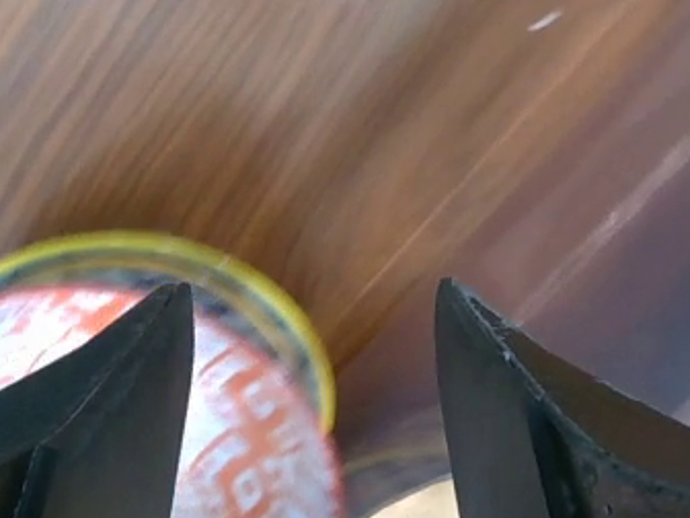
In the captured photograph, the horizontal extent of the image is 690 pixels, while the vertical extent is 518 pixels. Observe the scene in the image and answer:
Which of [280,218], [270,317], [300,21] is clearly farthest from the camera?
[280,218]

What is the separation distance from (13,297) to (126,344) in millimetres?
91

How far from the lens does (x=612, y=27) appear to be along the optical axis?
26.2cm

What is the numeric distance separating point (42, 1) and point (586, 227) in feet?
0.653

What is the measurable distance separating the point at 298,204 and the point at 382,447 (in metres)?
0.085

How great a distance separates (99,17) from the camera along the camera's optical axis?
0.236 m

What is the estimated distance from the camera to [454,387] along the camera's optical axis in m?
0.131

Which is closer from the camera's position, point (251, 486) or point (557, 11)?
point (251, 486)

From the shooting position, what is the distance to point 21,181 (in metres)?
0.256

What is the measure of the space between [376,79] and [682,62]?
10.5 cm

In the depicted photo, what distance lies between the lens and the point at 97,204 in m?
0.264

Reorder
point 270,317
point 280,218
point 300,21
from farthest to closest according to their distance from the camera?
point 280,218
point 300,21
point 270,317

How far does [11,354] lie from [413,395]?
0.155 m

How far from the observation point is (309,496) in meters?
0.225

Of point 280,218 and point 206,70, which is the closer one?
point 206,70

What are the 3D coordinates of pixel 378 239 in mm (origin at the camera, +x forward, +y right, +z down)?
(285, 12, -7)

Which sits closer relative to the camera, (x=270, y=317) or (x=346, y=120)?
(x=270, y=317)

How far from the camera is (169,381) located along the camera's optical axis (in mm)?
130

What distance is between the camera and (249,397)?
0.219 m

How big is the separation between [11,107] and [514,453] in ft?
0.678

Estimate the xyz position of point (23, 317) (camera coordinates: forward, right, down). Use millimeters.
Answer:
(186, -75, 14)

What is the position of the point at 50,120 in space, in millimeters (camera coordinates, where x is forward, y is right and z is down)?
(248, -93, -44)

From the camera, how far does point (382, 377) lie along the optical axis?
1.008 feet
